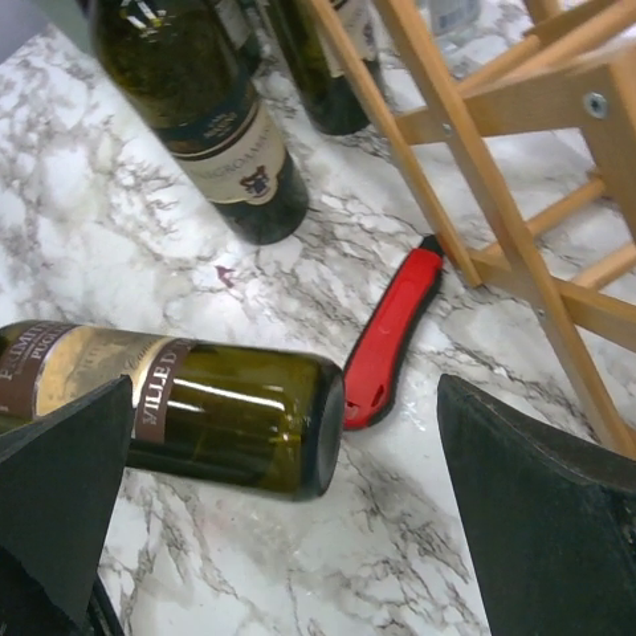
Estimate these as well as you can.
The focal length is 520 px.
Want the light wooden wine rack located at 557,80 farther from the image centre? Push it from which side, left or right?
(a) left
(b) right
(a)

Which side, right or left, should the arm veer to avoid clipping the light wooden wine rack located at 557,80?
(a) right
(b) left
(b)

